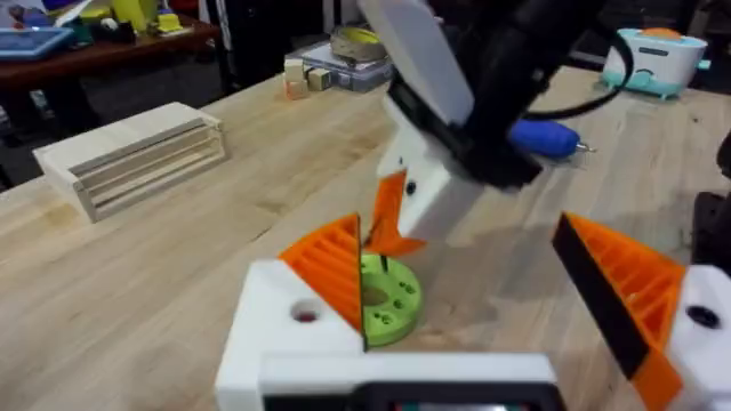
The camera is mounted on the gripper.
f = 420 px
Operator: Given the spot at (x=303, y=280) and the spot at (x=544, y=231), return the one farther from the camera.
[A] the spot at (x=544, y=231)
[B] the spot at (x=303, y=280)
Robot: A
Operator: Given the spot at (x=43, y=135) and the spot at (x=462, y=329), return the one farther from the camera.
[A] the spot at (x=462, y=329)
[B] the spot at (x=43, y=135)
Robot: B
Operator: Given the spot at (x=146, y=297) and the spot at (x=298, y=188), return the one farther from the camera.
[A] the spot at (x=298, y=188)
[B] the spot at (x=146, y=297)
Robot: A
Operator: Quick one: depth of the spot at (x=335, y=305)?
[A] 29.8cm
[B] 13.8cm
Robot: B
